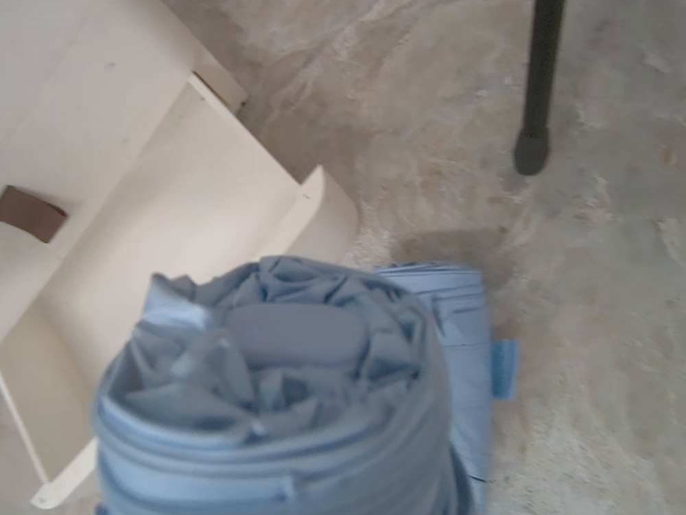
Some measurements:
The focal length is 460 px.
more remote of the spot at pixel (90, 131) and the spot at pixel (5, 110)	the spot at pixel (90, 131)
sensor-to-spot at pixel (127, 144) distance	27.8 centimetres
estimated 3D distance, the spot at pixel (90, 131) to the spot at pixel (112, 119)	1.5 centimetres
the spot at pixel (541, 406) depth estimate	27.5 centimetres
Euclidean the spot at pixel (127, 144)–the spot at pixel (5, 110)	7.6 centimetres
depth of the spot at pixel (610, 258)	27.7 centimetres
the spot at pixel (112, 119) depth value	25.9 centimetres
